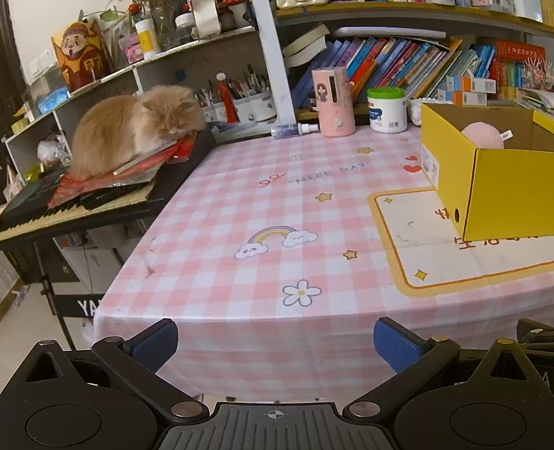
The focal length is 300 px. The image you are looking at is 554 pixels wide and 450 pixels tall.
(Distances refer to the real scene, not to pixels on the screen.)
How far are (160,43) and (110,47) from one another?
9.98 inches

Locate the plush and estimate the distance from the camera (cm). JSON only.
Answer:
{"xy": [482, 136], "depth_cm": 36.6}

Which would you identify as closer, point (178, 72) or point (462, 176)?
point (462, 176)

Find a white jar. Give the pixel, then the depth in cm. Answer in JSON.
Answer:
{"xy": [388, 109], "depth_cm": 62.0}

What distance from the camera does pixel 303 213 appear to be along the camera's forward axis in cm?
43.0

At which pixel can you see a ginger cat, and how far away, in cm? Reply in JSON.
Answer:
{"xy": [134, 126], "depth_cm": 65.3}

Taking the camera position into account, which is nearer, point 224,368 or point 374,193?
point 224,368

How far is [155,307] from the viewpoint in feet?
1.072

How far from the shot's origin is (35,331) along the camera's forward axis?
1393mm

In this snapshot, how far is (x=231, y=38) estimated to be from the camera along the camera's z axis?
31.31 inches

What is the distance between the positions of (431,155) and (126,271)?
484 mm

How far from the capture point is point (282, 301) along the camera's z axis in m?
0.300

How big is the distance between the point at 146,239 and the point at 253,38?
0.787m

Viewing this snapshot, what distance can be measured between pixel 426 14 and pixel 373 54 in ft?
0.677

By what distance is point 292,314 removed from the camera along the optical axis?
0.283 meters

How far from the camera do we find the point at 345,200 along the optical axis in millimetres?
438

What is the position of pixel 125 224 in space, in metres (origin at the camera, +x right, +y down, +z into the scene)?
(-0.586, -0.009, 1.079)

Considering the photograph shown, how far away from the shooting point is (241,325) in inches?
11.51

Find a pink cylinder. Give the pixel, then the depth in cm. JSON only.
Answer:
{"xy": [333, 101], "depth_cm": 63.5}

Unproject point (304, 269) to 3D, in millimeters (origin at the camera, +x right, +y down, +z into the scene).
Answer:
(30, 49, 332)

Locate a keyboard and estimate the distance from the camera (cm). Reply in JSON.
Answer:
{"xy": [73, 207], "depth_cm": 66.2}

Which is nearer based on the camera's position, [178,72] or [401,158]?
[401,158]
